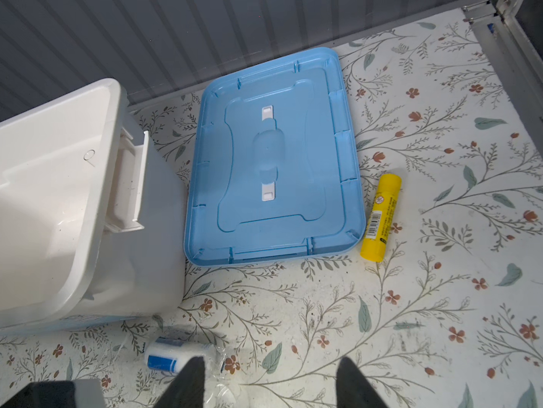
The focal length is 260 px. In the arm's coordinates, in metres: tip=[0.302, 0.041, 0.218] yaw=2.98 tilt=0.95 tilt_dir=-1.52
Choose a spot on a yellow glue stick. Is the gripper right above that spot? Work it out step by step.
Yellow glue stick: at (381, 216)
Where the gripper would land: (322, 362)
Gap right in the picture: about 0.081 m
Gap up in the picture: about 0.137 m
Picture right, in the arm's axes = (cos(yaw), sin(yaw)) = (cos(2.98), sin(2.98)) = (-0.987, 0.161)
Picture up, in the arm's axes = (-sin(yaw), cos(yaw)) = (-0.161, -0.987)
Move = gap right * picture right + gap up * picture up = 0.081 * (-0.987, 0.161) + 0.137 * (-0.161, -0.987) = (-0.102, -0.122) m
Goal = tip + move = (0.302, 0.041) + (-0.102, -0.122) = (0.200, -0.081) m
Length of the move = sqrt((-0.102)^2 + (-0.122)^2) = 0.159 m
Lined up (within 0.02 m)? 0.159 >= 0.02, so no
